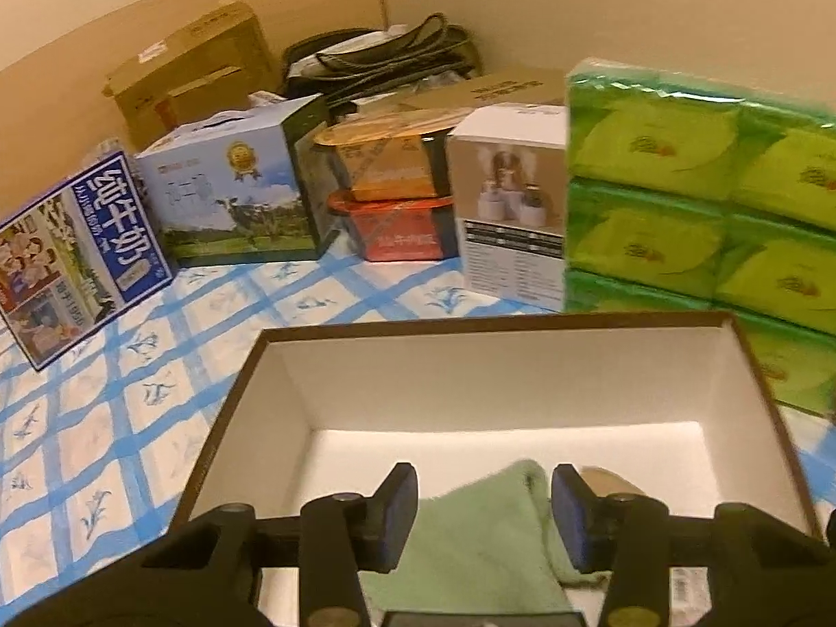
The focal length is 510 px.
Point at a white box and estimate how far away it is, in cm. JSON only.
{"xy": [507, 155], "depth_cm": 43.7}
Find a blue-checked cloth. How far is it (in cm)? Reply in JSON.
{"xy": [84, 449], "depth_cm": 43.4}
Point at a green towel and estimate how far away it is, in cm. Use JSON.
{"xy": [484, 549], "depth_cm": 29.3}
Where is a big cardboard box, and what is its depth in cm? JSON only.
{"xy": [225, 38], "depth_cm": 98.1}
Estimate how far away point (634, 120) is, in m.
0.339
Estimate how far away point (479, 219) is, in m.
0.500
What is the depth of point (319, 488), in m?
0.388
